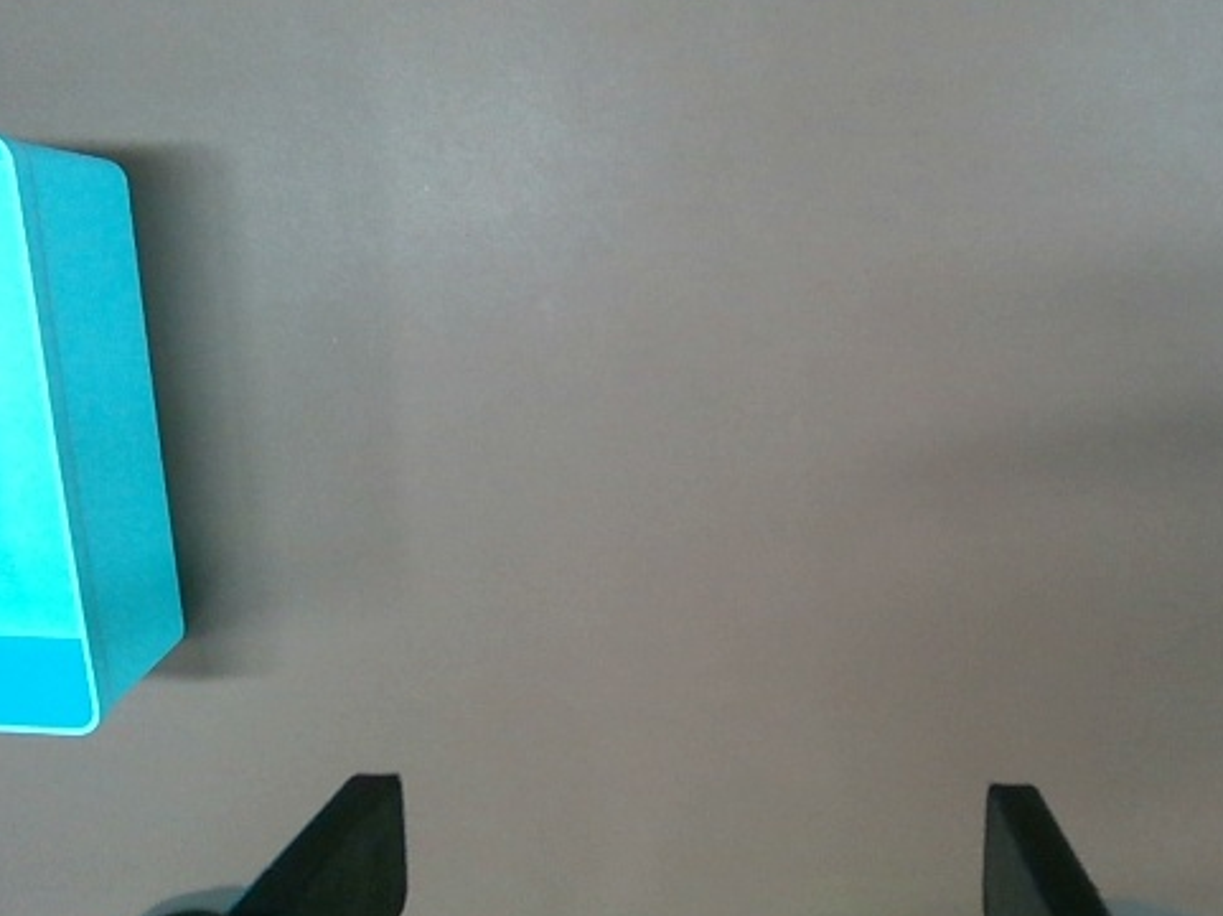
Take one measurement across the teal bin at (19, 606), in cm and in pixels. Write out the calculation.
Real size ≈ 31.9 cm
Edges: (59, 151), (59, 731)
Size in the image = 731 - 151 = 580 px
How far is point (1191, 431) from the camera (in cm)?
59.0
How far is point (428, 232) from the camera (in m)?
0.571
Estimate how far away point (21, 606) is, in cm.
63.5
